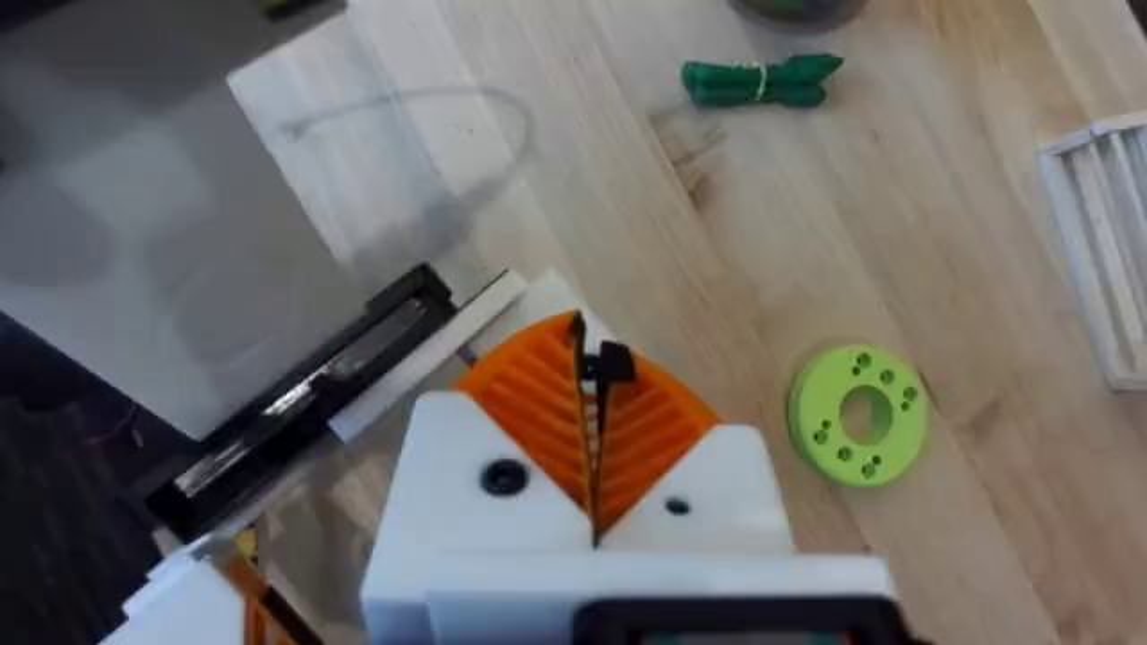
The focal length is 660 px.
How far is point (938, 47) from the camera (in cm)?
47.6
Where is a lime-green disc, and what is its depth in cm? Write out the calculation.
Location: (853, 368)
Edges: (856, 344), (856, 486)
Apparent size = 486 − 344 = 142 px
True size ≈ 8.7 cm
Distance = focal length × true size ÷ apparent size = 660 × 8.7 ÷ 142 = 40.4 cm
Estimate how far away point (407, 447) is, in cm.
14.6
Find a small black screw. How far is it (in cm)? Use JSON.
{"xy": [504, 475], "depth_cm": 14.0}
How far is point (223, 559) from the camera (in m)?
0.196
